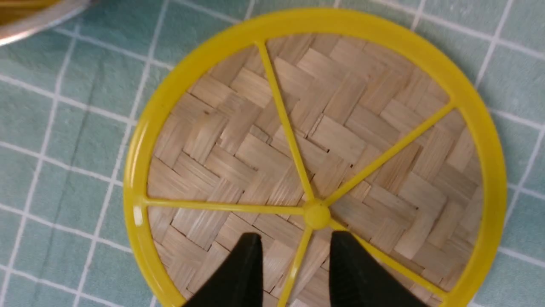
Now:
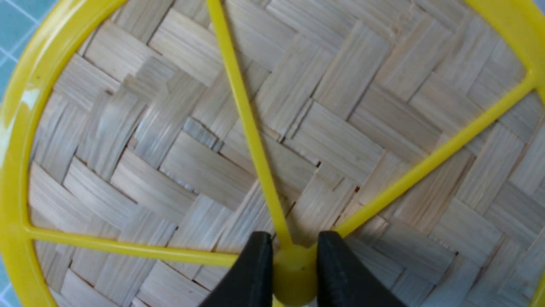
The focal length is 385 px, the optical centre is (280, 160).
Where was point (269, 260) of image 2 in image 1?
on the gripper
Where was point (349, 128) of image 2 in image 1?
moved
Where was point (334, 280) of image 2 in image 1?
on the gripper
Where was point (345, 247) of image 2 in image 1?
on the gripper
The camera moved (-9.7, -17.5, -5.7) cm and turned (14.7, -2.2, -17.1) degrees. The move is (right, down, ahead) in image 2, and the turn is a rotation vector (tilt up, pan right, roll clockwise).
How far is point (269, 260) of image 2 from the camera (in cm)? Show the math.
Match in image 1: it moves with the camera, so can't triangulate
Depth by eye ~ 10.0 cm
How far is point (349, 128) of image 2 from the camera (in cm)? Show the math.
Match in image 1: it moved, so can't triangulate
Depth by eye ~ 14.0 cm
